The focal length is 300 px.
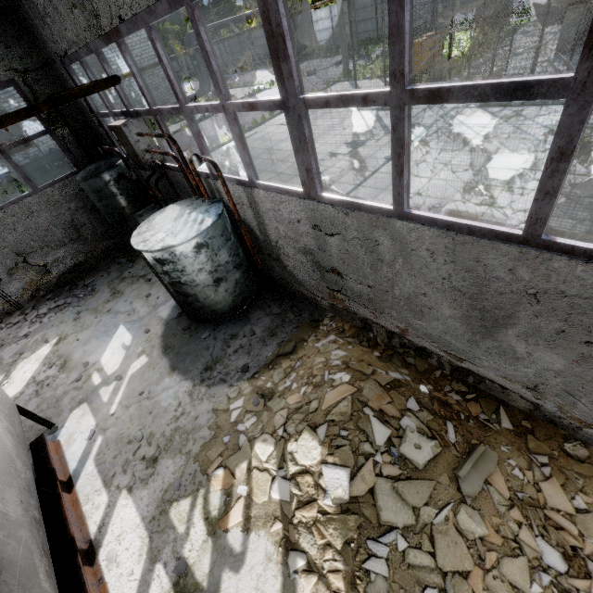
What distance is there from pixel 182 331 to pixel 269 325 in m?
2.17

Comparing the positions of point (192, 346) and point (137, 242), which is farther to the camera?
point (192, 346)

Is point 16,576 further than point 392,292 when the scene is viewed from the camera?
No

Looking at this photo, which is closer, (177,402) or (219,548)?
(219,548)

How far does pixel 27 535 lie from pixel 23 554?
0.26 metres

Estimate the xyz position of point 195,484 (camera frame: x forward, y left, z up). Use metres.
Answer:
(4.47, 1.52, -2.83)

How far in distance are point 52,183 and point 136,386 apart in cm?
739

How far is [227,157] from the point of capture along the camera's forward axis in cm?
1569

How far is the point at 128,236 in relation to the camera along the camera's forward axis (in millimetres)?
9742

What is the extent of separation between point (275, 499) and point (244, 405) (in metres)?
1.63

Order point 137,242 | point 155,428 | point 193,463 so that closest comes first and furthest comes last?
point 193,463 < point 155,428 < point 137,242

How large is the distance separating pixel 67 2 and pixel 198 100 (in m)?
30.9

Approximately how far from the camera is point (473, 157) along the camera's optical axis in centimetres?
942

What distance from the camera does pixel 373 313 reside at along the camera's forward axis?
5.09 m

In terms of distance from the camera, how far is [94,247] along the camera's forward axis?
10453 millimetres

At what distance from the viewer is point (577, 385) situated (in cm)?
324

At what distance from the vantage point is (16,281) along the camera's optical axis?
927 cm

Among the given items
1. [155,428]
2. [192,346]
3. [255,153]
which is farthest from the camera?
[255,153]

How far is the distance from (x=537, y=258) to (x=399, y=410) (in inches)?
91.2

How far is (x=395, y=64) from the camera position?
2.49 m

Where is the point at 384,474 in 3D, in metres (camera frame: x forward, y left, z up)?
(3.42, -1.02, -2.06)

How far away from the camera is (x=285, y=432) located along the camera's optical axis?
4.10 m

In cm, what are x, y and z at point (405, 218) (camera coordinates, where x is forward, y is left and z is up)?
(343, -126, 90)
